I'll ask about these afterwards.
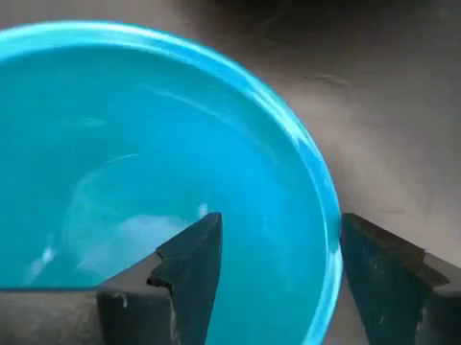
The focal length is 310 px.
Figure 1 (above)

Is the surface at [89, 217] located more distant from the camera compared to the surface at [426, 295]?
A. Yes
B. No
A
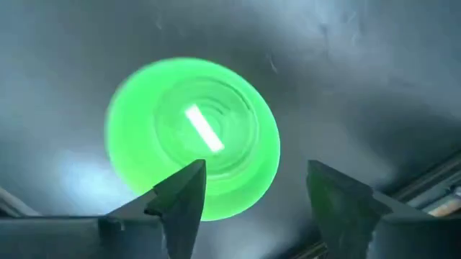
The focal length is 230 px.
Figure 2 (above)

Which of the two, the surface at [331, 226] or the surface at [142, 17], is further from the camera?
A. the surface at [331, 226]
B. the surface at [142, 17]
B
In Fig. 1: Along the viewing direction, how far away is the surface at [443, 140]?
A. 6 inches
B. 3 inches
A
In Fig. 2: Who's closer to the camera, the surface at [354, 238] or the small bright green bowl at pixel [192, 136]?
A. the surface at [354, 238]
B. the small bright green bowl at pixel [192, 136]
A
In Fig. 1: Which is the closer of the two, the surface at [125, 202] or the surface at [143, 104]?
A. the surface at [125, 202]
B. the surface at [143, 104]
B
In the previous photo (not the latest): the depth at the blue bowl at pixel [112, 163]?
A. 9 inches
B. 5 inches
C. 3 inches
B
